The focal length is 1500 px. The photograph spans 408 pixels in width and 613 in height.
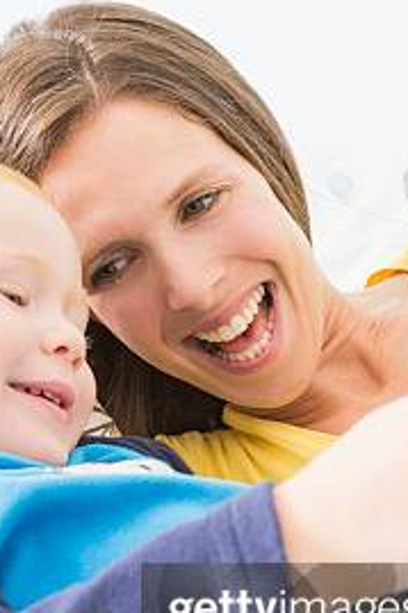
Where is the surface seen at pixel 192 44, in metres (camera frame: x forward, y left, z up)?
(1.43, 0.01, 0.25)

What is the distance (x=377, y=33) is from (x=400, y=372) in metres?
0.99

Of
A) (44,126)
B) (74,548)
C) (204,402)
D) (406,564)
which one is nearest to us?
(406,564)

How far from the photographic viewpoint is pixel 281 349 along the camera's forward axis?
50.2 inches

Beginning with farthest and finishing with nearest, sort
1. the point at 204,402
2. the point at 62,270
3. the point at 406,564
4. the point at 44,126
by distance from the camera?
the point at 204,402, the point at 44,126, the point at 62,270, the point at 406,564

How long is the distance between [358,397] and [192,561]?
76 cm

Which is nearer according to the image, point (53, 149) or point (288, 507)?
point (288, 507)

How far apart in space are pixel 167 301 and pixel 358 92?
1064 millimetres

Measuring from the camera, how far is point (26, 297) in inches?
36.5

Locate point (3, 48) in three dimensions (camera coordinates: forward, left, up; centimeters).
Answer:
(137, 18, 23)

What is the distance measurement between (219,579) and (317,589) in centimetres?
4

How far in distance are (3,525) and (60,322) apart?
8.3 inches

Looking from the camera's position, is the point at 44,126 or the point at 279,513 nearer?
the point at 279,513

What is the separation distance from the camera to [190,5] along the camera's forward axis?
2.28 meters

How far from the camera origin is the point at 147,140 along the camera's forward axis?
4.11 feet

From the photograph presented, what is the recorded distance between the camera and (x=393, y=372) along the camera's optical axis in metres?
1.36

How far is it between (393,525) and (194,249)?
687 mm

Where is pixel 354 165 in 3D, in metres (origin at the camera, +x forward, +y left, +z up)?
(1.73, -0.17, 0.16)

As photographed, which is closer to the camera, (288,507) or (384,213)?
(288,507)

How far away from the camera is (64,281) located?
3.13ft

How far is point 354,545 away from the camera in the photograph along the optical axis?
1.90 feet

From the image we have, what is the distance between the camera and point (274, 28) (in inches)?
89.1

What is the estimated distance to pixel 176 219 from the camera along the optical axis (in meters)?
1.25
